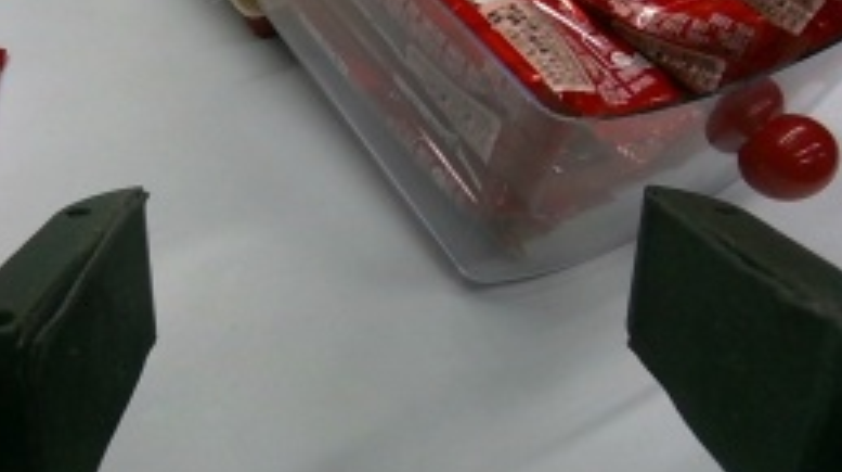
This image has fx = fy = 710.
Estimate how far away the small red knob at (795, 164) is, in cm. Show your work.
Real span ≈ 1.6 cm
Edge pixels: (761, 130), (821, 190)
Span in the image = √((821 - 761)² + (190 - 130)²) = 85 px
Distance from the camera = focal length × real span / span in the image = 710 × 1.6 / 85 = 13.4 cm
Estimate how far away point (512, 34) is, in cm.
13.2
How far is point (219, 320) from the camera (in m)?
0.154
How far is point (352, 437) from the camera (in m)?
0.135
